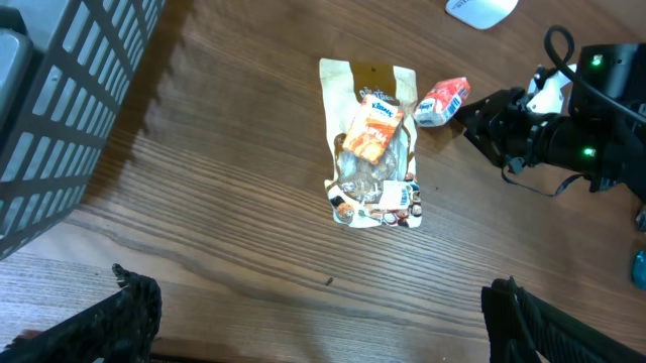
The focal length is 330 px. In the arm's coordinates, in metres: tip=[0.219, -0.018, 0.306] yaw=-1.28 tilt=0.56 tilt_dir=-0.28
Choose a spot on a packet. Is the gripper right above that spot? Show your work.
Packet: pixel (373, 188)
Where the gripper would land: (237, 210)
Error right in the picture ~ 0.172 m
Error up in the picture ~ 0.029 m
Picture right, in the arm's axes = (cos(yaw), sin(yaw)) = (cos(-1.28), sin(-1.28)) = (0.287, -0.958)
Picture up, in the arm's axes = (-sin(yaw), cos(yaw)) = (0.958, 0.287)
Move = error right * picture right + error up * picture up = 0.172 * (0.287, -0.958) + 0.029 * (0.958, 0.287) = (0.077, -0.156) m
Target = tip + move = (0.219, -0.018) + (0.077, -0.156) = (0.296, -0.174) m
Length of the move = sqrt(0.077**2 + (-0.156)**2) = 0.174 m
Lined up (within 0.02 m)? 0.174 >= 0.02, so no
